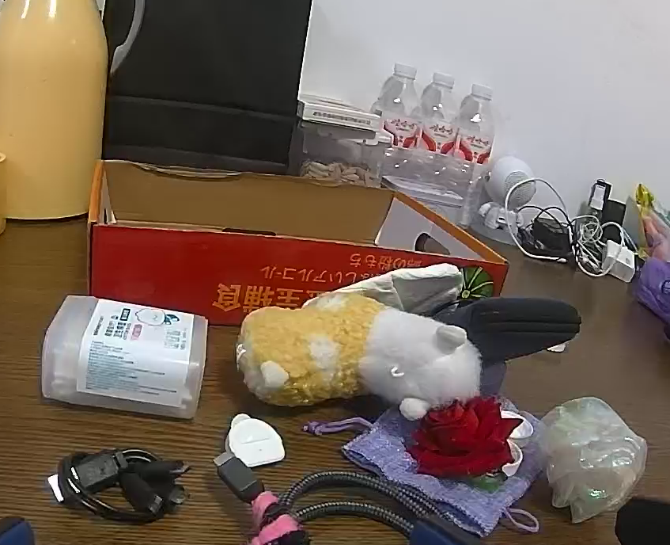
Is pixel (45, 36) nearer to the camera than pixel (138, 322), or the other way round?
pixel (138, 322)
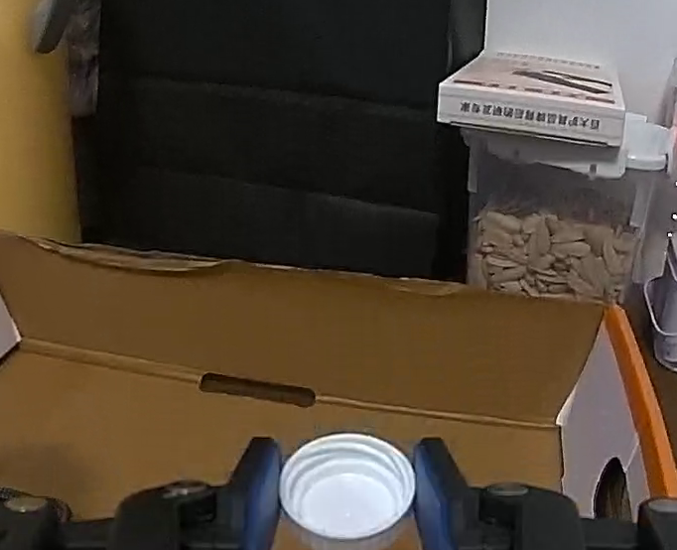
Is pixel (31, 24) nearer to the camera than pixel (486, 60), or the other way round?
pixel (31, 24)
